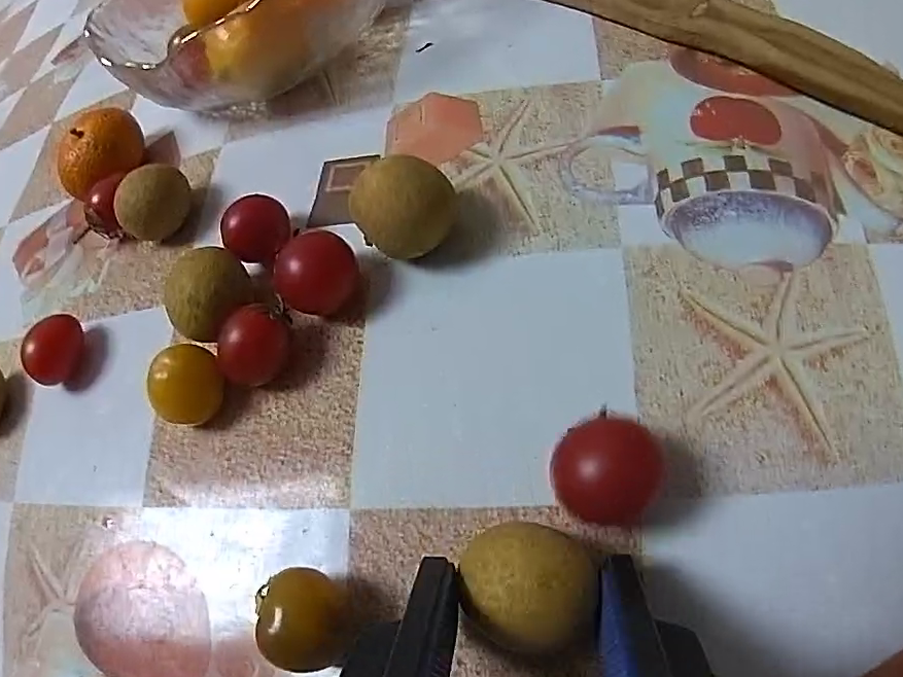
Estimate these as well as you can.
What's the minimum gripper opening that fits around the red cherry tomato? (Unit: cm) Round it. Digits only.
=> 2
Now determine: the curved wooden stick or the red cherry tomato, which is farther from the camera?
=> curved wooden stick
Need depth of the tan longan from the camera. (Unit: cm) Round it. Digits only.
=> 11
